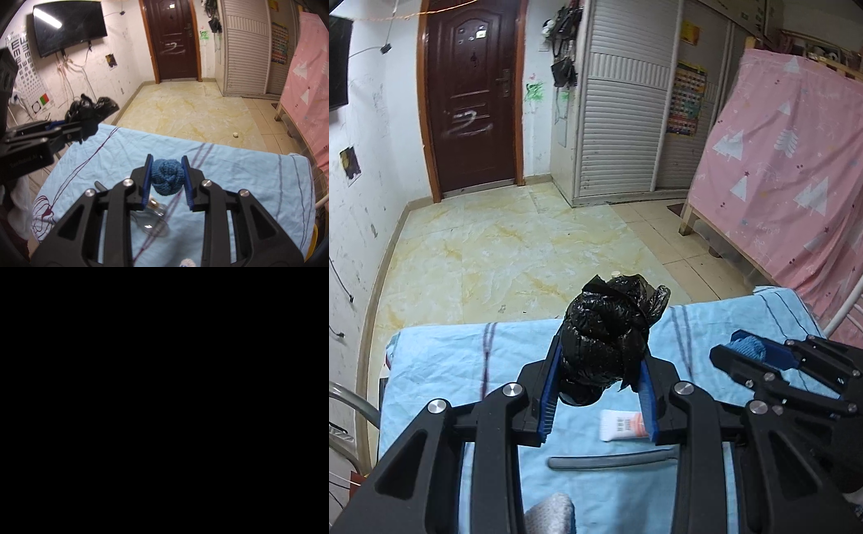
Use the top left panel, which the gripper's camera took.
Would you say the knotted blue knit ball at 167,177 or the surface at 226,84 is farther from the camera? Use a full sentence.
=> Out of the knotted blue knit ball at 167,177 and the surface at 226,84, the one further from the camera is the surface at 226,84.
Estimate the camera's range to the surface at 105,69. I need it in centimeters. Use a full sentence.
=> The surface at 105,69 has a depth from the camera of 133.0 centimeters.
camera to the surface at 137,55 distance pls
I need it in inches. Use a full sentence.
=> Relative to the camera, the surface at 137,55 sits at a depth of 81.6 inches.
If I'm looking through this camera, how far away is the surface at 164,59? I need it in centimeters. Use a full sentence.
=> In camera coordinates, the surface at 164,59 has a depth of 213.5 centimeters.
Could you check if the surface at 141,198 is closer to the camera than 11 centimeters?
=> Yep.
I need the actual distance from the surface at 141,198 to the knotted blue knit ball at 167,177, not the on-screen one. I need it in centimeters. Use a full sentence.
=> From the surface at 141,198 to the knotted blue knit ball at 167,177 it is 3.2 centimeters.
